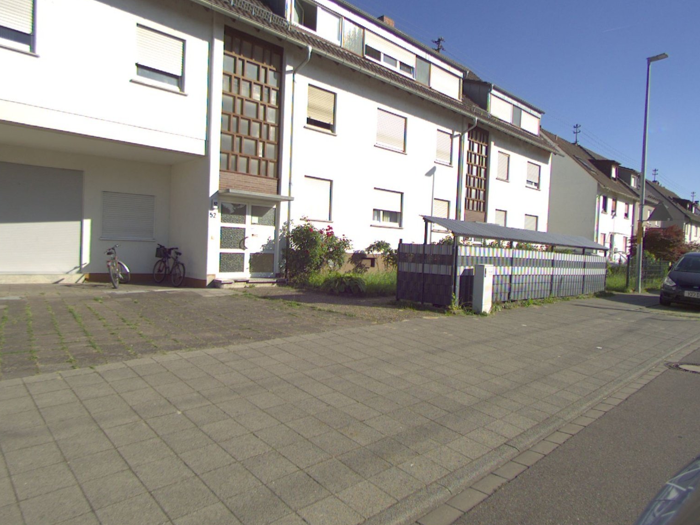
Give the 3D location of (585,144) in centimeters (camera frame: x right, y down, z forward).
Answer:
(2081, -1008, 4228)

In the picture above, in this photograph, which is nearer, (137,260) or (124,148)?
(124,148)

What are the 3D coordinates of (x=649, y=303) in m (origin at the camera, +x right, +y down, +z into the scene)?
(8.50, 1.10, 13.80)

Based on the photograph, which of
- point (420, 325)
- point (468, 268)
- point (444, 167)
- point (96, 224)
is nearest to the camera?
point (420, 325)

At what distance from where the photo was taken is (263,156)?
42.4 ft

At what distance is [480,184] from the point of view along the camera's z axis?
851 inches

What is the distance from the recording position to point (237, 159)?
40.4ft

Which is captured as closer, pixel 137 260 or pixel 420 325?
pixel 420 325

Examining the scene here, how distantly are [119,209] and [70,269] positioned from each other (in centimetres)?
201

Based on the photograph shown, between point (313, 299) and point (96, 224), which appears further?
point (96, 224)

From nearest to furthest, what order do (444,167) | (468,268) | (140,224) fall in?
(468,268), (140,224), (444,167)

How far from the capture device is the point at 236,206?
12334mm

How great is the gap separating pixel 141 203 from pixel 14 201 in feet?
10.1

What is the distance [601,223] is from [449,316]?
2952 centimetres

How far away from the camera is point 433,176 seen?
1885 centimetres

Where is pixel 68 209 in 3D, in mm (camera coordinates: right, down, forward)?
(-7535, -1344, 11662)

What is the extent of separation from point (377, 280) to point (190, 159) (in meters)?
6.15

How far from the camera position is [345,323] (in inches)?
290

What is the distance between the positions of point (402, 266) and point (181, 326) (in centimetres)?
538

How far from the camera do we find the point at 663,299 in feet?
48.5

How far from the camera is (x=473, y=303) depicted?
968cm

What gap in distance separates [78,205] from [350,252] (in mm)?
8346

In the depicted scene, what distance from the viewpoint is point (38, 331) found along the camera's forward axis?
18.7 ft
